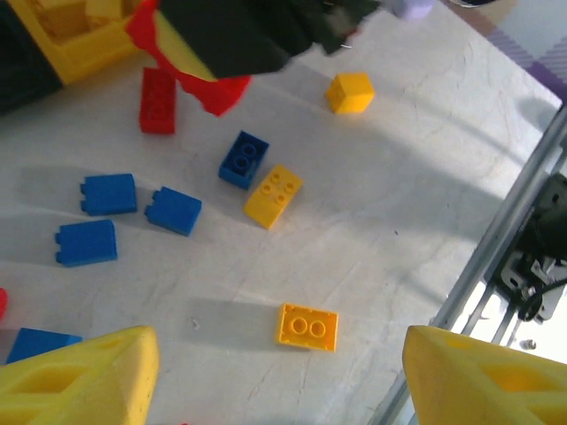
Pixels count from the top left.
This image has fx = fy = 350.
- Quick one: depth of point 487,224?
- Approximately 399 mm.
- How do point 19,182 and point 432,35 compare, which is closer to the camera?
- Point 19,182, it seems.
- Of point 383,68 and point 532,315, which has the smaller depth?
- Point 532,315 is in front.
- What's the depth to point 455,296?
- The depth is 355 mm.
